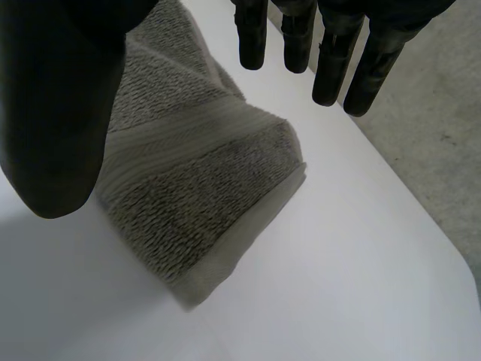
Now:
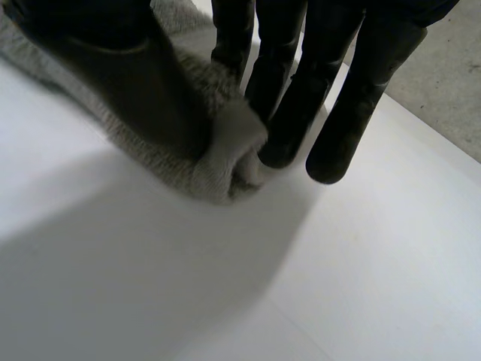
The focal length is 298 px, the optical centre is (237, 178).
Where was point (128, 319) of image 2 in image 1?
[129, 349]
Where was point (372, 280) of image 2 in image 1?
[299, 330]
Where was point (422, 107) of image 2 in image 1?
[396, 159]
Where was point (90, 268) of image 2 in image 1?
[109, 311]
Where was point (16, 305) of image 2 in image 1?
[64, 334]
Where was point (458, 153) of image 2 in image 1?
[415, 208]
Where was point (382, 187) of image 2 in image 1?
[332, 247]
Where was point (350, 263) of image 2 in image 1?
[287, 315]
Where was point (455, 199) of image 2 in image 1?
[393, 258]
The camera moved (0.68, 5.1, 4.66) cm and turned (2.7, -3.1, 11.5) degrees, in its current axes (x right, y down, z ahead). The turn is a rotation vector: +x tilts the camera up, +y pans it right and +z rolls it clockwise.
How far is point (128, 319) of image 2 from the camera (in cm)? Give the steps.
Same point in image 1: (129, 349)
Lens distortion: small
Corrected for the turn = (129, 349) rotated by (-2.7, 3.1, -11.5) degrees = (182, 382)
Parallax in y = 382 - 319 = 63 px
Pixels from centre = 382 - 178 = 204 px
Depth = (focal length · move down - pixels from centre · move ahead) / parallax = (298 · 5.1 - 204 · 4.66) / 63 = (1519.8 - 950.64) / 63 = 569.16 / 63 = 9.0 cm
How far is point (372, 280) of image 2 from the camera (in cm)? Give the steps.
Same point in image 1: (299, 330)
Lens distortion: small
Corrected for the turn = (299, 330) rotated by (-2.7, 3.1, -11.5) degrees = (350, 333)
Parallax in y = 333 - 280 = 53 px
Pixels from centre = 333 - 178 = 155 px
Depth = (focal length · move down - pixels from centre · move ahead) / parallax = (298 · 5.1 - 155 · 4.66) / 53 = (1519.8 - 722.3) / 53 = 797.5 / 53 = 15.0 cm
